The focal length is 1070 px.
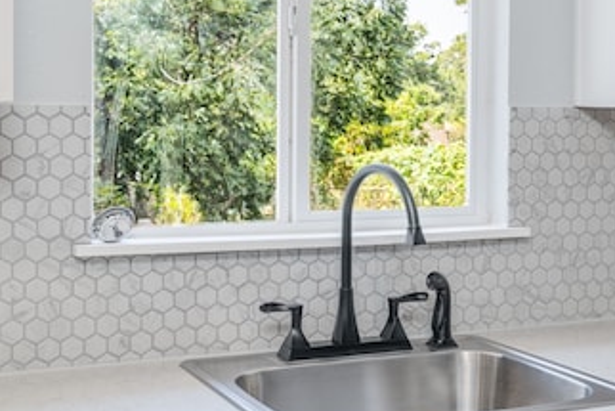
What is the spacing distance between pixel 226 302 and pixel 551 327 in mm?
787

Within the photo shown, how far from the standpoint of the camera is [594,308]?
101 inches

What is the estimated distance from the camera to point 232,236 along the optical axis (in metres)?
2.31

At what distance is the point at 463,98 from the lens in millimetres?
2544

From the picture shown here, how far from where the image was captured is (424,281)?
7.87ft

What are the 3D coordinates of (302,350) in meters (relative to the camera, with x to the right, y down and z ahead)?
(-0.01, 0.29, 2.16)

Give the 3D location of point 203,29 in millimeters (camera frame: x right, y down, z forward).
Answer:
(-223, -378, 2301)

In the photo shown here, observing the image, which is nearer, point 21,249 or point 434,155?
point 21,249

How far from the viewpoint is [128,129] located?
7.38 ft

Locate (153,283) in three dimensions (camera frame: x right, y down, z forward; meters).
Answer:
(-0.31, 0.16, 2.16)

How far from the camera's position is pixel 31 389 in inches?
77.0

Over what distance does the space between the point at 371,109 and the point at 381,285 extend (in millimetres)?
409

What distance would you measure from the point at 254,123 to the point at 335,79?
0.71 ft

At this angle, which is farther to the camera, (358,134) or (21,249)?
(358,134)

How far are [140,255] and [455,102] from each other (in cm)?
86

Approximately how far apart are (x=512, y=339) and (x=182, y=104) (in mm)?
888

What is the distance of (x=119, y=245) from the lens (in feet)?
6.99

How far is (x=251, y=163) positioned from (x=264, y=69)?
0.21 m

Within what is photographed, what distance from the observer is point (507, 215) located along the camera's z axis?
2.47 meters

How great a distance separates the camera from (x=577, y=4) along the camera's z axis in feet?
8.14
